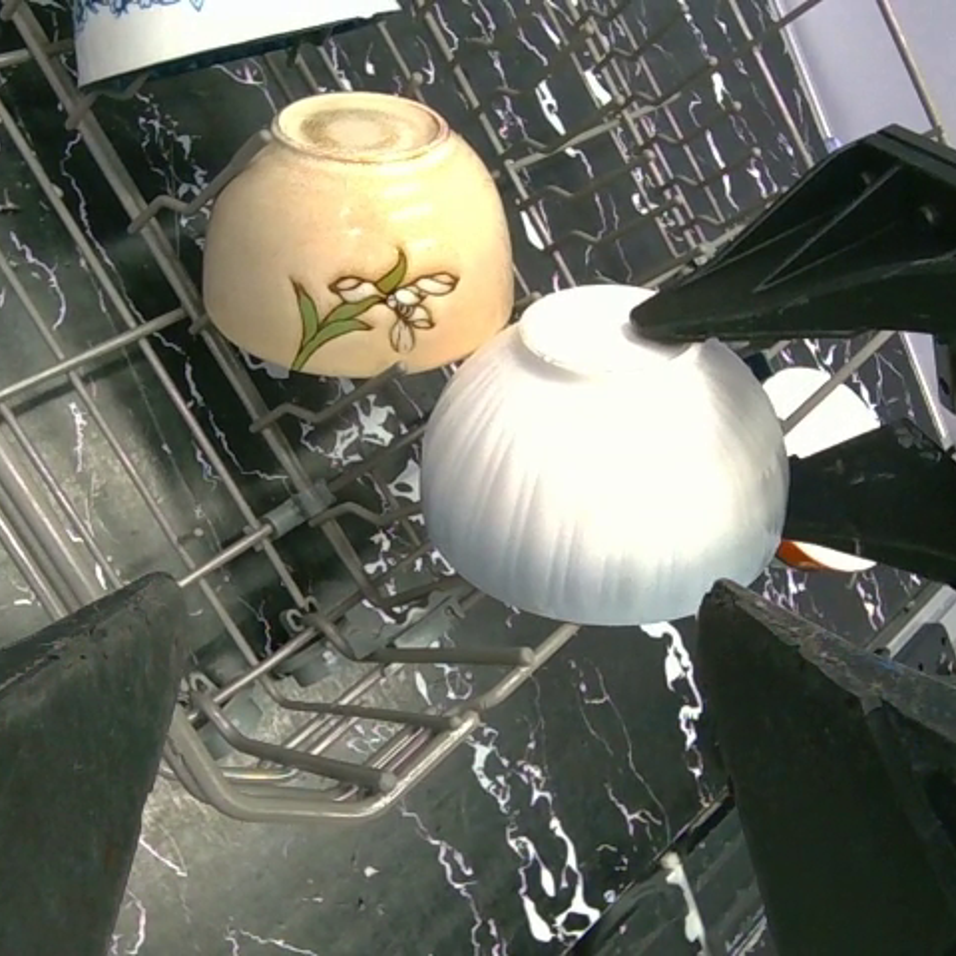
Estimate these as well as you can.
How much is the width of the tan bowl at (359,267)? Answer: 102 millimetres wide.
Give me the depth of the dish rack at (646,164). Answer: Approximately 556 millimetres.
